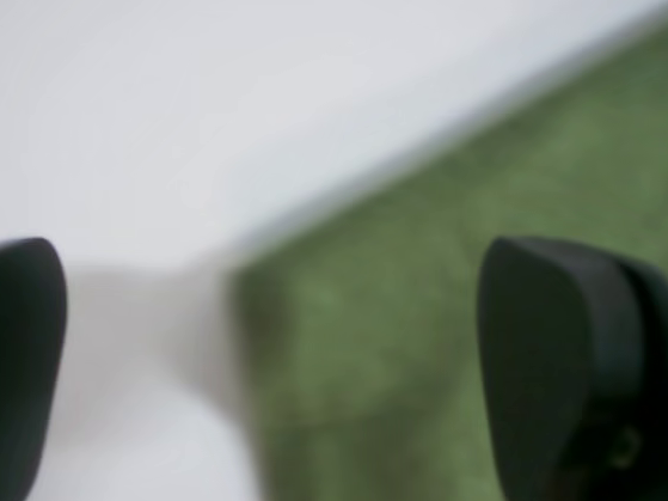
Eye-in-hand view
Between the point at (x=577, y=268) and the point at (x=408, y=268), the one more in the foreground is the point at (x=577, y=268).
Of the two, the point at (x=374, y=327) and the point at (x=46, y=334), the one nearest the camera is the point at (x=46, y=334).
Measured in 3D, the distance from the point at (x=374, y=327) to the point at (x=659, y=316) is 98 mm.
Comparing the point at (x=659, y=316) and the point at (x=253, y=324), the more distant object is the point at (x=253, y=324).
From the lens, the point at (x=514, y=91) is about 176 mm away.
